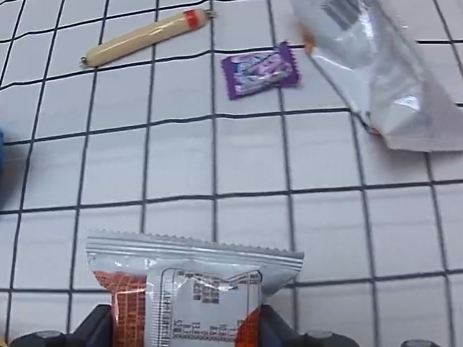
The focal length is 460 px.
Which way, leftward or rightward in the camera's view, must the orange-and-silver snack packet at x=189, y=330 be slid to knock into the silver pouch?

rightward

If the orange-and-silver snack packet at x=189, y=330 were shoved sideways into the silver pouch, which side of the orange-and-silver snack packet at x=189, y=330 would take the hit, left or right, as the camera sees it?

right

After turning the picture upside down, would the orange-and-silver snack packet at x=189, y=330 end up nearer the bottom edge than the silver pouch?

no

